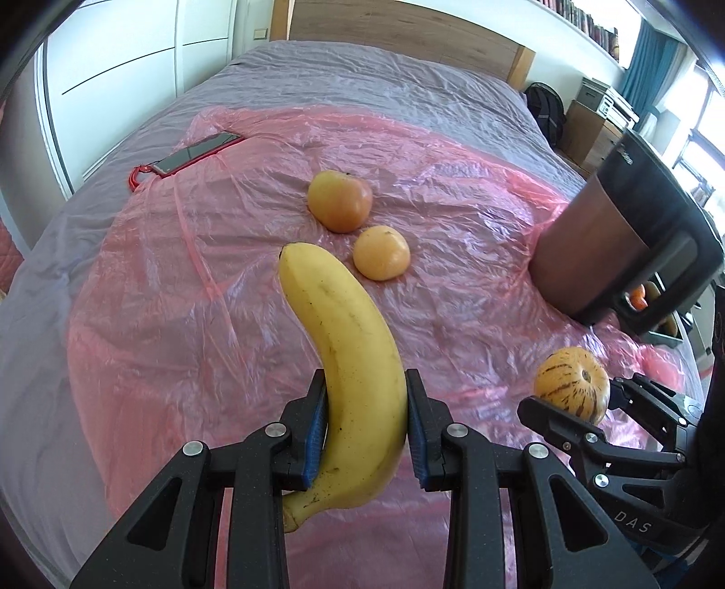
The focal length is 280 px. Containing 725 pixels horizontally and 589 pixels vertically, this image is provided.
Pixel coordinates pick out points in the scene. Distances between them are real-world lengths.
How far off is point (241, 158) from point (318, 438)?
0.37 meters

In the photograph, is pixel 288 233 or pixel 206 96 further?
pixel 206 96

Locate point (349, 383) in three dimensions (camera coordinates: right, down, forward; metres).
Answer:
(-0.005, 0.027, 0.095)

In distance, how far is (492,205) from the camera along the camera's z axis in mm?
336

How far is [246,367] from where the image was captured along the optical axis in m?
0.18

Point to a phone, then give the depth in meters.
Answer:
(195,153), 0.343 meters

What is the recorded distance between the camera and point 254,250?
0.24 metres

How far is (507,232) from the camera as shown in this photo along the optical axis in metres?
0.32

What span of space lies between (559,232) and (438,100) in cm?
75.3

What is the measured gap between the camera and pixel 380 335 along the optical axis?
0.10 metres

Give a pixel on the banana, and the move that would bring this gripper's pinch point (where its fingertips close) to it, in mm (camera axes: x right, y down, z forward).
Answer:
(358, 376), offset (-1, -10, -36)

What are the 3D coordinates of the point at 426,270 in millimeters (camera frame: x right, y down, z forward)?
(61, -34, 263)

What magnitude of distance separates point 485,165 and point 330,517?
0.48 m

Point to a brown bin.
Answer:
(602, 236)

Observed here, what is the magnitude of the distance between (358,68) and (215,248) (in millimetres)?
1124

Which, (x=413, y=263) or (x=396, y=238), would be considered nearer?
(x=396, y=238)

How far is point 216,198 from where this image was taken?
0.865 feet

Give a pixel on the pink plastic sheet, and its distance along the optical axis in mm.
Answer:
(181, 295), 200 mm

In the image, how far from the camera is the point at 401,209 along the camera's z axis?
30.5cm

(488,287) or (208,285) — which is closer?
(208,285)

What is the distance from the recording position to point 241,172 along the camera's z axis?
29.4 centimetres
